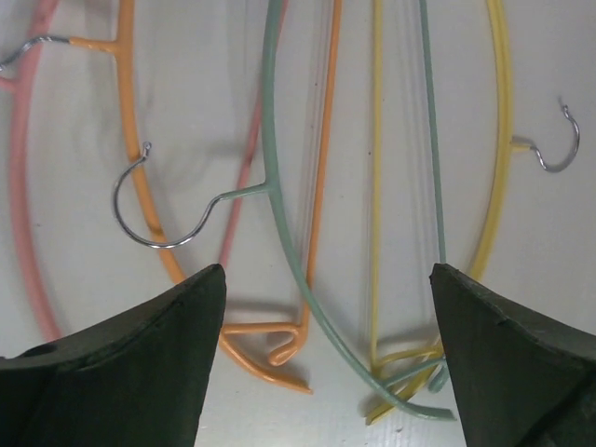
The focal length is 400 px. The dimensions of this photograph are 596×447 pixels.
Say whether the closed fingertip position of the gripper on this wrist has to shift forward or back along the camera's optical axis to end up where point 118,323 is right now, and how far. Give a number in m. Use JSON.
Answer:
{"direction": "back", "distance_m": 0.054}

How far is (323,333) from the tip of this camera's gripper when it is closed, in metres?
0.148

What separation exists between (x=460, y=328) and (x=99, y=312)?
8.06 inches

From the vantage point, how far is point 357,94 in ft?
0.852

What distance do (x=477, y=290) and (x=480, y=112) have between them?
8.88 inches

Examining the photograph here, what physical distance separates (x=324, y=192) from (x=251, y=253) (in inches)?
2.43

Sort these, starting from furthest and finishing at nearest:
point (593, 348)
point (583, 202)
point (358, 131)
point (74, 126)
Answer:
point (583, 202) → point (358, 131) → point (74, 126) → point (593, 348)

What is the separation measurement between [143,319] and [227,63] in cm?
18.0

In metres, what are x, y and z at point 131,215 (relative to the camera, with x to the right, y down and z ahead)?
(-0.093, -0.004, 0.234)

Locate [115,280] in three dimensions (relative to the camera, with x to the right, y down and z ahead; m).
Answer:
(-0.104, 0.033, 0.237)

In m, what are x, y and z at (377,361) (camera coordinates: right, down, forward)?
(0.061, 0.105, 0.299)

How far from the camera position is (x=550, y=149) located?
12.47 inches

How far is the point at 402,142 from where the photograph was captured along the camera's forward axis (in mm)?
275

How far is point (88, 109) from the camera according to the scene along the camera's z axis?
21.9cm

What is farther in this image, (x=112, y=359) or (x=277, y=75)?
(x=277, y=75)

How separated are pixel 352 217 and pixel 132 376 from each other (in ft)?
0.680

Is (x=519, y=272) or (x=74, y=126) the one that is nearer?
(x=74, y=126)

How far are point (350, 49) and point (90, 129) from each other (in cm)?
15.9

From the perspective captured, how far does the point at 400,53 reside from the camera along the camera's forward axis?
0.264m

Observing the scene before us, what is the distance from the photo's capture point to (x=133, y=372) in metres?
0.083

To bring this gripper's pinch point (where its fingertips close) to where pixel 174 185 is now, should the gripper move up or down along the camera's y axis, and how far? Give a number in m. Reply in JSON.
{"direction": "up", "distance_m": 0.040}

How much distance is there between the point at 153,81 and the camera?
8.86 inches

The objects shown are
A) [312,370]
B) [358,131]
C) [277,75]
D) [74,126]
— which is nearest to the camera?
[74,126]

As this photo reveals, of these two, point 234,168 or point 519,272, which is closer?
point 234,168

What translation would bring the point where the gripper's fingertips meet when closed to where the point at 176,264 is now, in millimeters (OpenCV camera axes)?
(-82, 6, 92)

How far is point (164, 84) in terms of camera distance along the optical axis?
0.227m

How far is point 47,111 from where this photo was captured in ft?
0.701
